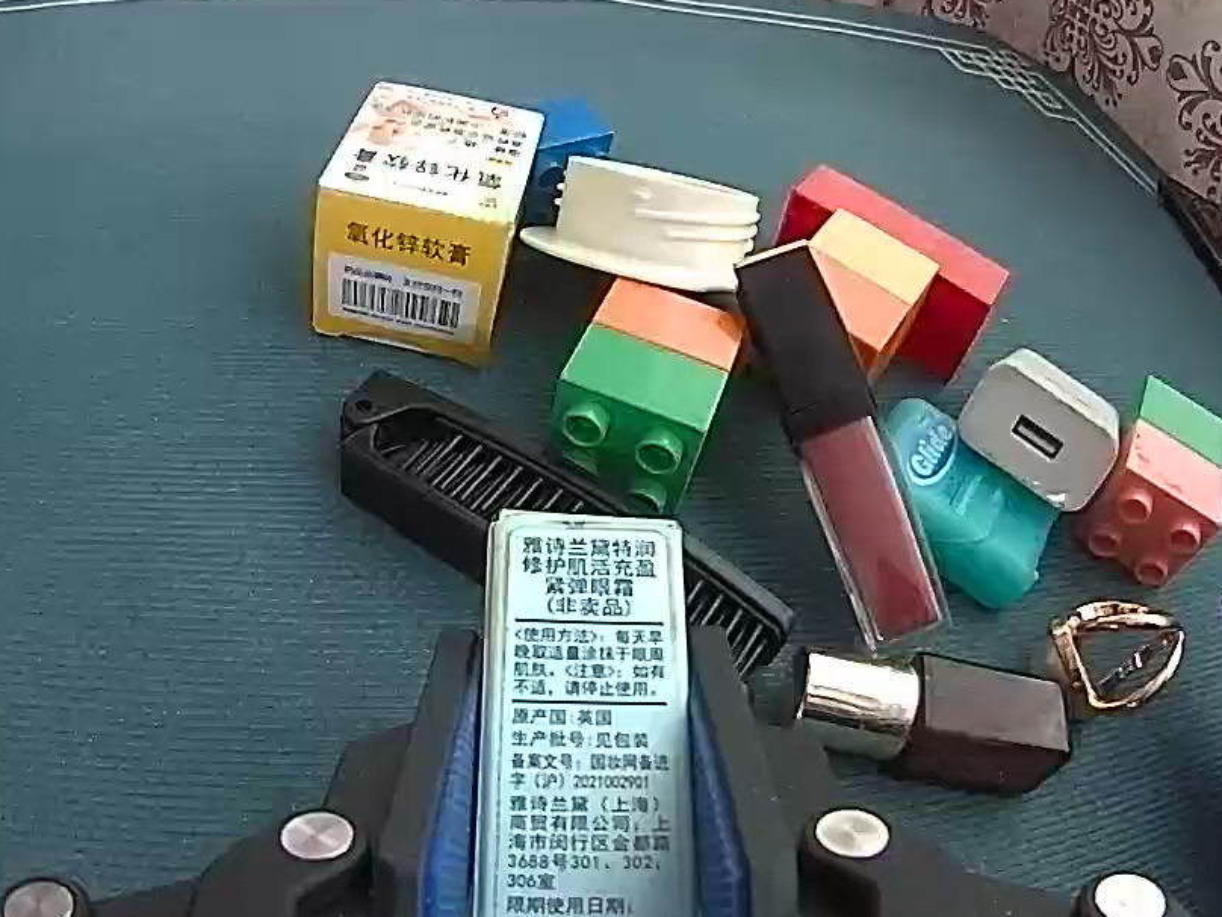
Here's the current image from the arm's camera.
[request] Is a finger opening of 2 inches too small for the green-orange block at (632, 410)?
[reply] no
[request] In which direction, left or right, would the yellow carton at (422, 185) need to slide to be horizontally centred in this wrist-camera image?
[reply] right
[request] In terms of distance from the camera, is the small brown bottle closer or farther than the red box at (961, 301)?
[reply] closer
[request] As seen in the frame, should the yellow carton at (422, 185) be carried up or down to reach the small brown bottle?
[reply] down
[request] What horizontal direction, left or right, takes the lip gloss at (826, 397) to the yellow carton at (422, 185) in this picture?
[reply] left
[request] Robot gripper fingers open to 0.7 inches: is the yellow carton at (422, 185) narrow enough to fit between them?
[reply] no
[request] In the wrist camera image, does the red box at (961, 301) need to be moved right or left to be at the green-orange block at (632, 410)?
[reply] left
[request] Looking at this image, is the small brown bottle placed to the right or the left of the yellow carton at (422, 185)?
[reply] right
